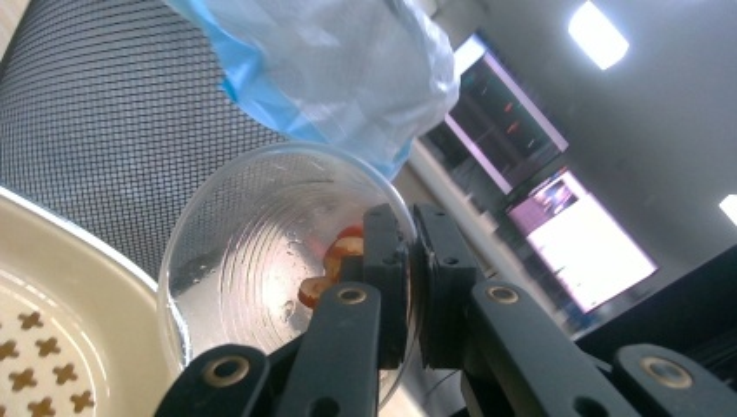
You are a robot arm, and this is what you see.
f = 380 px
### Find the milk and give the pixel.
Milk not visible

